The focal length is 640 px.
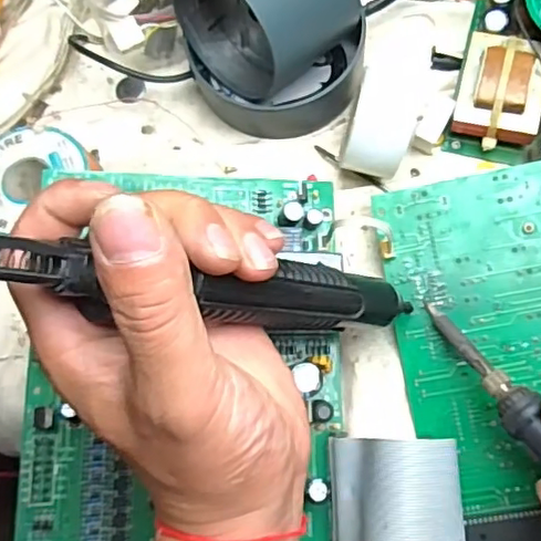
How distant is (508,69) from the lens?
348 millimetres

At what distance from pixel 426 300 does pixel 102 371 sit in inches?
7.40

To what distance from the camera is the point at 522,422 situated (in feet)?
0.938

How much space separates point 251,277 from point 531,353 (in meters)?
0.179

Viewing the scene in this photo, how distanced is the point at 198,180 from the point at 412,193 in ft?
0.392

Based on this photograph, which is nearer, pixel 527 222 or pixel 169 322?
pixel 169 322

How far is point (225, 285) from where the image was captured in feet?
0.764

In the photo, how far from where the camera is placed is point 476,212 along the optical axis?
1.110ft

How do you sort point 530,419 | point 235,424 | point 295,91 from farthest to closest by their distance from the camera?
point 295,91
point 530,419
point 235,424

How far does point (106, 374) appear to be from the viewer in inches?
8.37

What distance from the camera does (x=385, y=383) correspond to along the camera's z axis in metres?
0.350

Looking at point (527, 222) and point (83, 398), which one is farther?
point (527, 222)

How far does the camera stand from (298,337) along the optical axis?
0.351 m

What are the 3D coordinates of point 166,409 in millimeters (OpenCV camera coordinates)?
(-29, 39, 187)

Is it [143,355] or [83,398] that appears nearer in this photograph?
[143,355]

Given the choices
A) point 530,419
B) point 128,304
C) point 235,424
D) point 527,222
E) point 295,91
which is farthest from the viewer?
point 295,91

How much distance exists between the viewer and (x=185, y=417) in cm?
18.8

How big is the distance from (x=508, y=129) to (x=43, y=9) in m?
0.310

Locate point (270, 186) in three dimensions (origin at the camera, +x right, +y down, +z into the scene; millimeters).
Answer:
(1, -49, 367)

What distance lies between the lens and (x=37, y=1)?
16.80 inches

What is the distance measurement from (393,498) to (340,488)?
4.0cm

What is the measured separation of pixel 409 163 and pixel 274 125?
0.087 metres

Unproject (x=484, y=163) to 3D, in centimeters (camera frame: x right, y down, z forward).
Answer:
(13.0, -6.5, 37.8)
